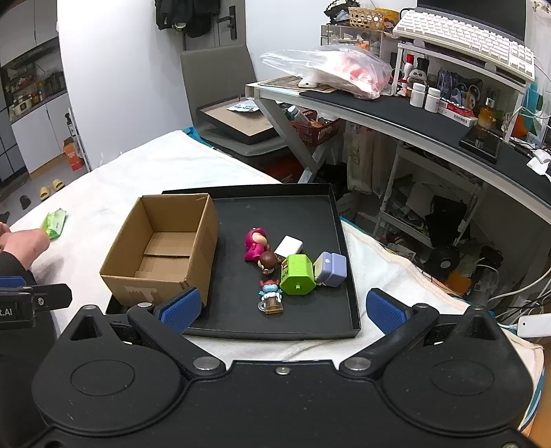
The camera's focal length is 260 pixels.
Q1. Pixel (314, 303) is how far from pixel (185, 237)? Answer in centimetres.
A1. about 29.1 centimetres

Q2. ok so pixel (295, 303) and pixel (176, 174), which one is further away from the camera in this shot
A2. pixel (176, 174)

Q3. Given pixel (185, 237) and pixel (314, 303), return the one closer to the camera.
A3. pixel (314, 303)

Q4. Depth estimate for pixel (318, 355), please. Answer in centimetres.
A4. about 34.2 centimetres

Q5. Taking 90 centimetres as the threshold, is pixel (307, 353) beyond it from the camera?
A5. no

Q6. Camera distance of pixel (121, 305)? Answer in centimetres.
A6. about 39.2 centimetres

